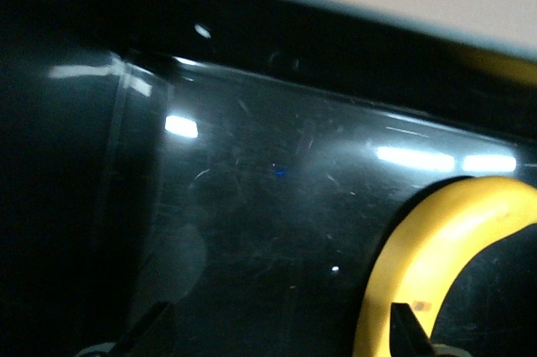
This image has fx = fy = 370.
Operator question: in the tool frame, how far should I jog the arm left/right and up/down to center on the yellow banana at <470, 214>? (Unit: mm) right: 99 / up: 44
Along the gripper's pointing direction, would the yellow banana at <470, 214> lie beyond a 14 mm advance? yes
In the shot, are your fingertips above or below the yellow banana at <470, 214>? below
